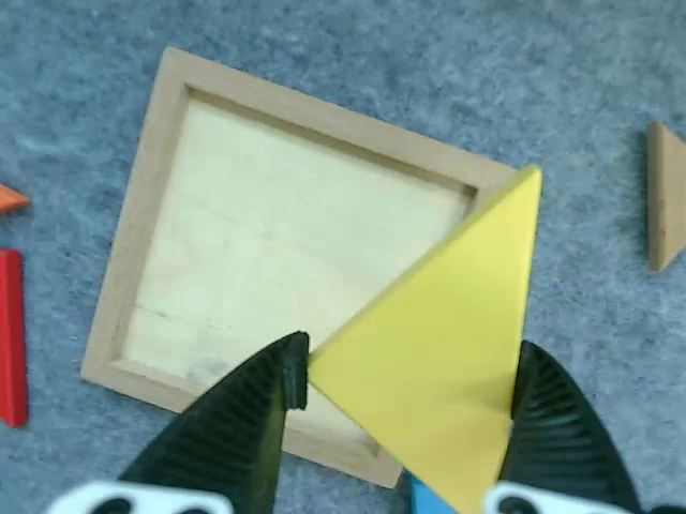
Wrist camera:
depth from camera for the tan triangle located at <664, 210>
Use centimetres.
15.2 cm

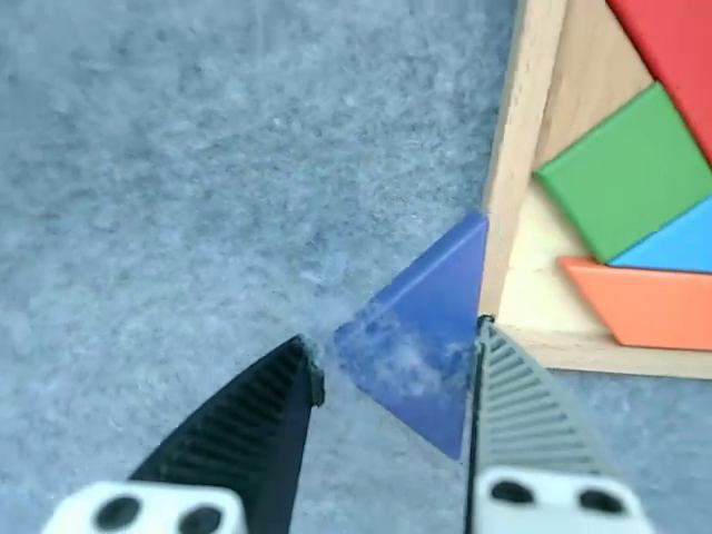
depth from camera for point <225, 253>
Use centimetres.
15.4 cm

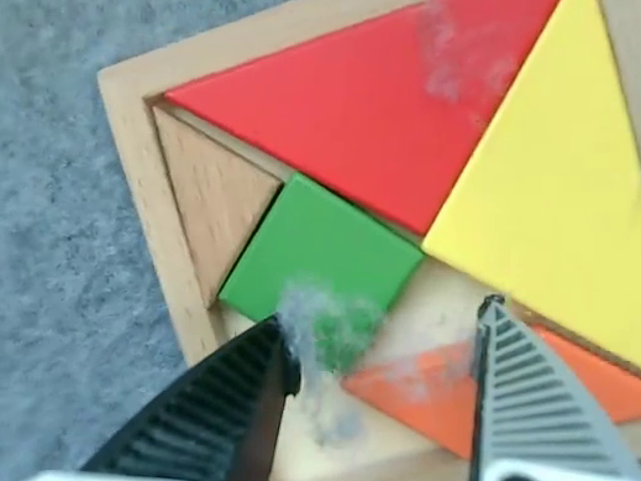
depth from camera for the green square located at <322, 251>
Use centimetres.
12.7 cm

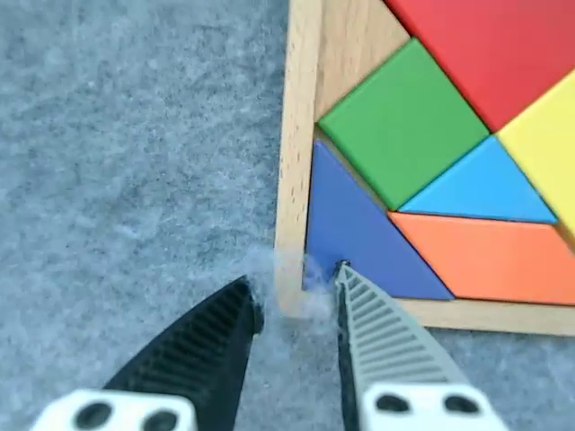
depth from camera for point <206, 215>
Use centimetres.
13.3 cm

